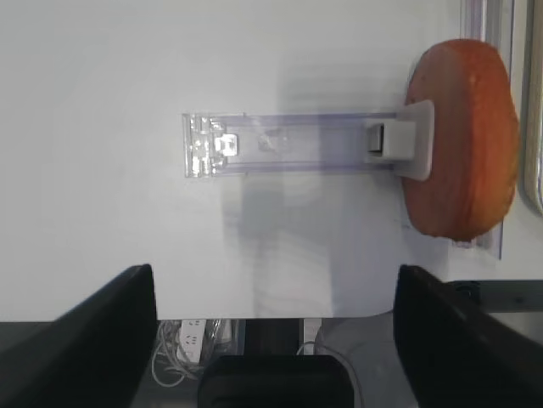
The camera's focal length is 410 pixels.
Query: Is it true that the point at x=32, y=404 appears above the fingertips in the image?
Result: No.
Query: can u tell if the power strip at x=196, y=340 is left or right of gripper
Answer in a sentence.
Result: To bring the tool in line with the power strip at x=196, y=340, nudge it left.
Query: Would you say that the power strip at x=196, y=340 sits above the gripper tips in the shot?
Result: No.
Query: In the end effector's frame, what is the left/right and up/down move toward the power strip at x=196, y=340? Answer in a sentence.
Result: The alignment correction needed for the power strip at x=196, y=340 in the end effector's frame is 5.0 centimetres to the left and 12.4 centimetres down.
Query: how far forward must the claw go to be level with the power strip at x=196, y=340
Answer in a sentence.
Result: Depth-wise, along the approach, the power strip at x=196, y=340 lies in front of the fingers by 11.5 centimetres.
